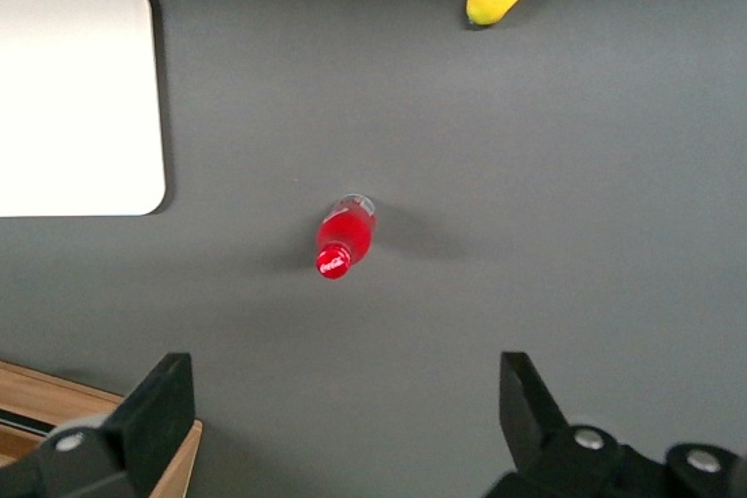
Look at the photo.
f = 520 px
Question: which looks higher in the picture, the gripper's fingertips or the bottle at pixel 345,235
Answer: the bottle at pixel 345,235

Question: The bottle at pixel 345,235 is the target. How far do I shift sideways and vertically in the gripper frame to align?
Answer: 0.7 inches left, then 1.3 inches down

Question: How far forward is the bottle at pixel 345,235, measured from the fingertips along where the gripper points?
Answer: 12.2 inches

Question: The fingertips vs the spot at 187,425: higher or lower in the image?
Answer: higher

